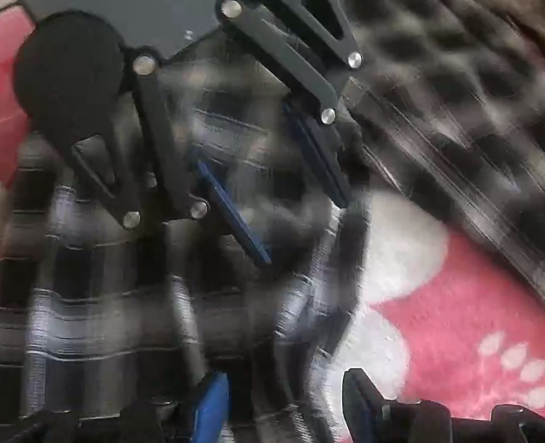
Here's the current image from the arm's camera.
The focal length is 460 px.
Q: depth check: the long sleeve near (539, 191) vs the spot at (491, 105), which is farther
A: spot at (491, 105)
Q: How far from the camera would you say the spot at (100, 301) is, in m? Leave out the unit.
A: 0.227
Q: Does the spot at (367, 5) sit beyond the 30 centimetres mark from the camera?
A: yes
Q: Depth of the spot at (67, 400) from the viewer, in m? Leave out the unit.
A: 0.198
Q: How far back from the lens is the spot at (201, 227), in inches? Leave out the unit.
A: 9.6
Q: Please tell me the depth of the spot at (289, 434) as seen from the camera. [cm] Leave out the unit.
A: 18.8
